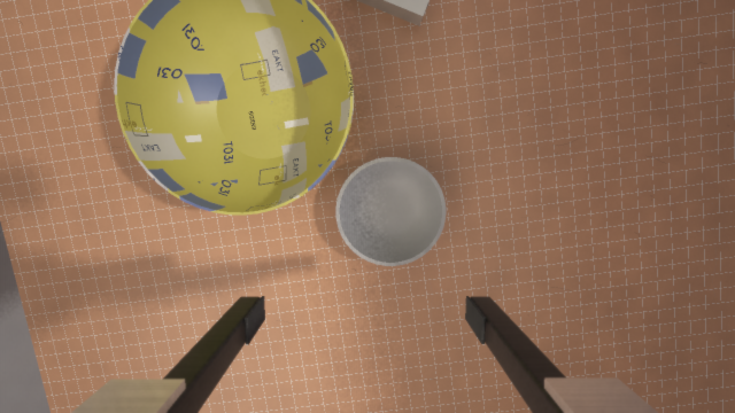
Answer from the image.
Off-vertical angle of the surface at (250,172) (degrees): 53°
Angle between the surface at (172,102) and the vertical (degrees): 39°
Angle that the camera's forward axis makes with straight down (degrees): 7°
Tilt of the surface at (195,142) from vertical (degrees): 48°
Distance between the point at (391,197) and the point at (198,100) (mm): 179 millimeters
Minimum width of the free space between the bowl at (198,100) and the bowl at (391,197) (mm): 19 millimeters
